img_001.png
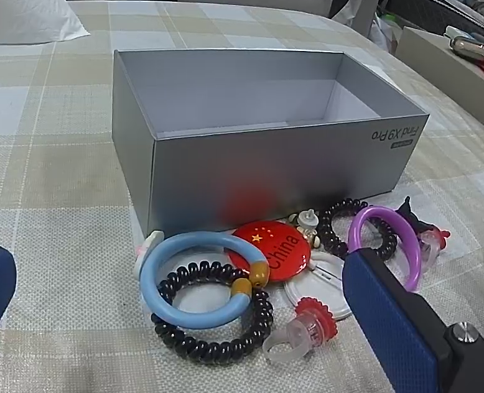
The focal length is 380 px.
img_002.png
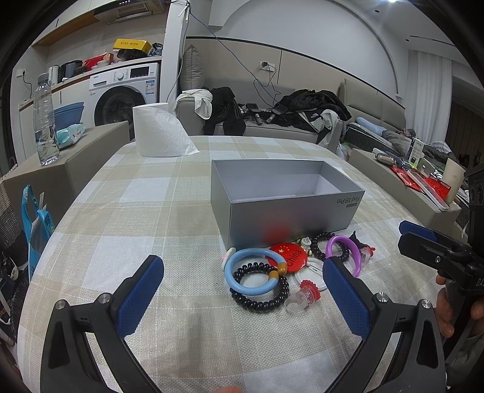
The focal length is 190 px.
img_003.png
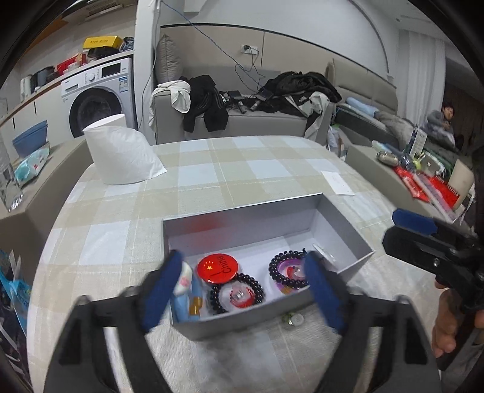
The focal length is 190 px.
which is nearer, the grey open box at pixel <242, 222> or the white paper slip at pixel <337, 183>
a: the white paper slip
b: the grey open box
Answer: b
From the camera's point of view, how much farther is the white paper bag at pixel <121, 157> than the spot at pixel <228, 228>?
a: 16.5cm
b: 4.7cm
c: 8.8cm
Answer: c
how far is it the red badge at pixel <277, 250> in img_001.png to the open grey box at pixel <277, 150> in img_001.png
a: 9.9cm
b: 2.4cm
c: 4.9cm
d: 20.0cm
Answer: c
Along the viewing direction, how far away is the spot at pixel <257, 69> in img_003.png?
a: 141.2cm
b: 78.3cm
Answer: a
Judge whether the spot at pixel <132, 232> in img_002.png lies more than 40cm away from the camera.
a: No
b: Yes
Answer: a
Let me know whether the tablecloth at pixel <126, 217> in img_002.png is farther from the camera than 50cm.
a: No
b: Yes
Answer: a
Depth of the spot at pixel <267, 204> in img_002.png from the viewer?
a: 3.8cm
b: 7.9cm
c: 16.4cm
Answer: c
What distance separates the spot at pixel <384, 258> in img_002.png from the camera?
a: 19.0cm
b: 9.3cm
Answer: a
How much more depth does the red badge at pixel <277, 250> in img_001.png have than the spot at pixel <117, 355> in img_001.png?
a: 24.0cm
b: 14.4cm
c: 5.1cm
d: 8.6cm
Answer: c
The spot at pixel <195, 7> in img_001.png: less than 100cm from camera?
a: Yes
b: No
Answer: a
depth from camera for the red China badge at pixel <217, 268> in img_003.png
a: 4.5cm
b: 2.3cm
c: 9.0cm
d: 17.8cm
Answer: d
